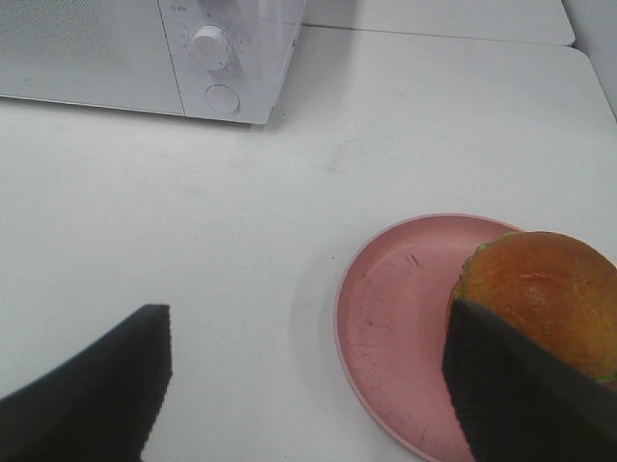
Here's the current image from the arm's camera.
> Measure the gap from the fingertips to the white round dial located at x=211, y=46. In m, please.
Looks like 0.378 m.
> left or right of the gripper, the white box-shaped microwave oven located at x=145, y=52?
The answer is left.
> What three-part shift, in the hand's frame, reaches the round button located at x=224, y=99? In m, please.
Move 0.079 m left, 0.004 m up and 0.413 m forward.
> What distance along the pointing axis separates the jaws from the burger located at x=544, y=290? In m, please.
Approximately 0.144 m.
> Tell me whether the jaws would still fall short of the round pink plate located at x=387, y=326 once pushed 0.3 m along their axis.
No
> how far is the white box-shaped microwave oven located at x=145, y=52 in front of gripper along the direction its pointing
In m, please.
Something like 0.402 m.
